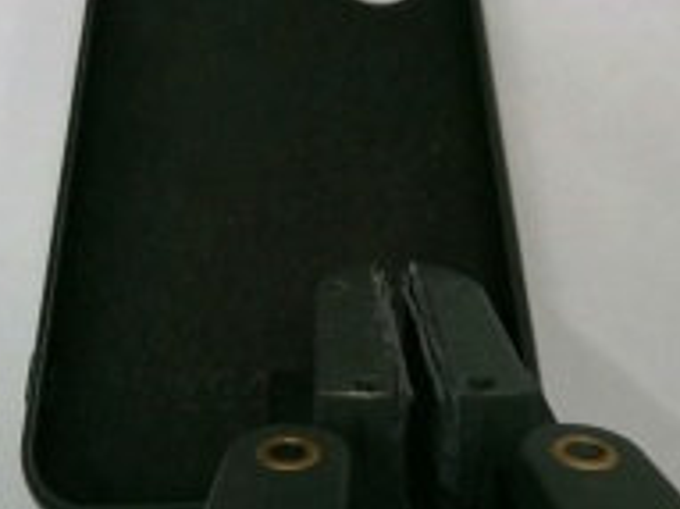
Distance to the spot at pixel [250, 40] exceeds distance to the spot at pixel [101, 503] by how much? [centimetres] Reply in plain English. Depth-wise, the spot at pixel [250, 40] exceeds the spot at pixel [101, 503] by 5.7 cm.
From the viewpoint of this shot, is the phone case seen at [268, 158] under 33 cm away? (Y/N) Y.
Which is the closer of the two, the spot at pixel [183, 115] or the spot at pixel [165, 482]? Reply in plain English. Comparing the spot at pixel [183, 115] with the spot at pixel [165, 482], the nearer to the camera is the spot at pixel [165, 482].
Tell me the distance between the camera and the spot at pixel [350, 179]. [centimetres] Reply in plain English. In camera coordinates, the spot at pixel [350, 179] has a depth of 14.3 cm.
